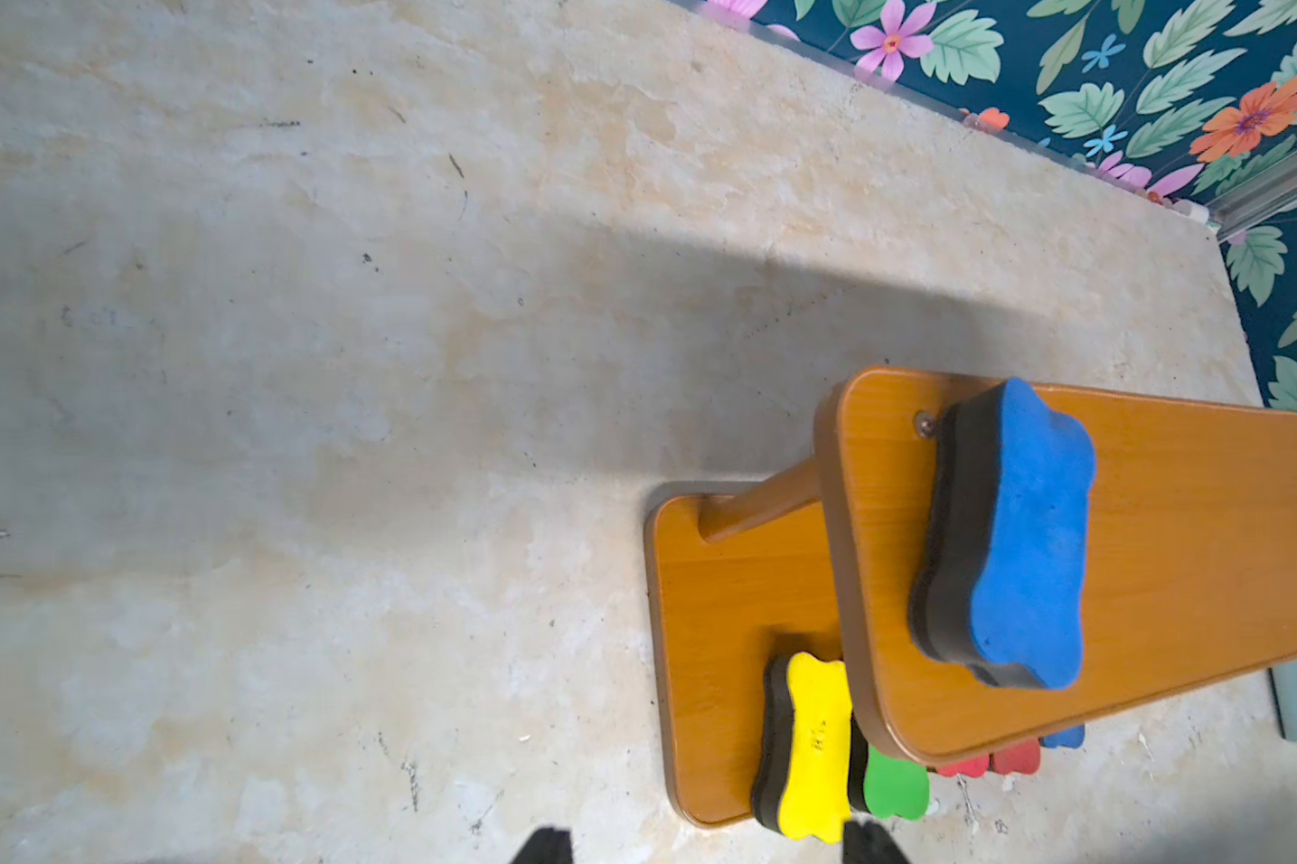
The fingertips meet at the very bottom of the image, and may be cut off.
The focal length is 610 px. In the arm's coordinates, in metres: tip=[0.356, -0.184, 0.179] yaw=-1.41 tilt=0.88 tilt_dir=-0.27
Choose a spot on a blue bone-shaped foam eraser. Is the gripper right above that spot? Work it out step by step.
Blue bone-shaped foam eraser: pixel (996, 599)
Spot straight below the gripper: (526, 772)
Error right in the picture ≈ 0.071 m
Error up in the picture ≈ 0.043 m
Picture right, in the arm's axes = (cos(yaw), sin(yaw)) = (cos(-1.41), sin(-1.41)) = (0.160, -0.987)
Picture up, in the arm's axes = (-sin(yaw), cos(yaw)) = (0.987, 0.160)
Move = error right × picture right + error up × picture up = 0.071 × (0.160, -0.987) + 0.043 × (0.987, 0.160) = (0.054, -0.063) m
Target = tip + move = (0.356, -0.184) + (0.054, -0.063) = (0.410, -0.247) m
Length of the move = √(0.054² + (-0.063)²) = 0.083 m
Lined up (within 0.02 m)? 0.083 ≥ 0.02, so no
